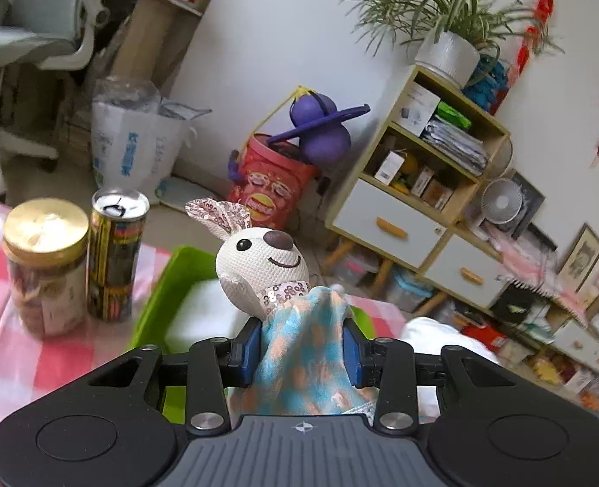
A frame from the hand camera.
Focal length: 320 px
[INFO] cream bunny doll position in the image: (261,263)
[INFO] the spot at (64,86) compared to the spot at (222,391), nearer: The spot at (222,391)
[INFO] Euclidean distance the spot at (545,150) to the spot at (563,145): 5.1 inches
